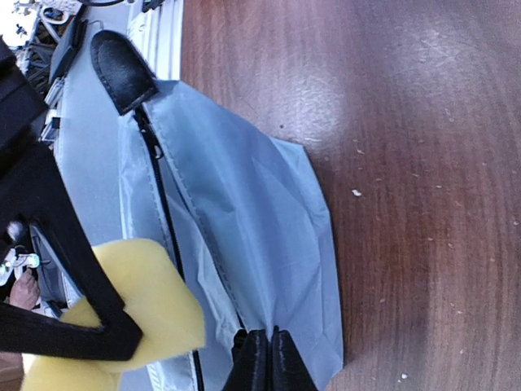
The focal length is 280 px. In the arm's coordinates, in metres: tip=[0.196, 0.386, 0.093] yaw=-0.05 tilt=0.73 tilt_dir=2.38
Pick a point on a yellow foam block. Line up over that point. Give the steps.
Yellow foam block: pixel (159, 303)
Spot straight below the gripper: (332, 293)
Error right in the picture ≈ -0.037 m
Error up in the picture ≈ 0.013 m (measured in the arm's xy plane; from this camera angle, the point appears below the landing spot)
Picture right, in the arm's axes = (cos(yaw), sin(yaw)) = (cos(-0.05), sin(-0.05)) = (0.999, -0.050)
Picture up, in the arm's axes = (-sin(yaw), cos(yaw)) = (0.050, 0.999)
Move = error right * picture right + error up * picture up = -0.037 * (0.999, -0.050) + 0.013 * (0.050, 0.999) = (-0.036, 0.015) m
Goal = tip + move = (0.196, 0.386) + (-0.036, 0.015) = (0.160, 0.401) m
Length of the move = sqrt((-0.036)^2 + 0.015^2) = 0.039 m
Lined up before moving (within 0.02 m)? 0.039 >= 0.02, so no
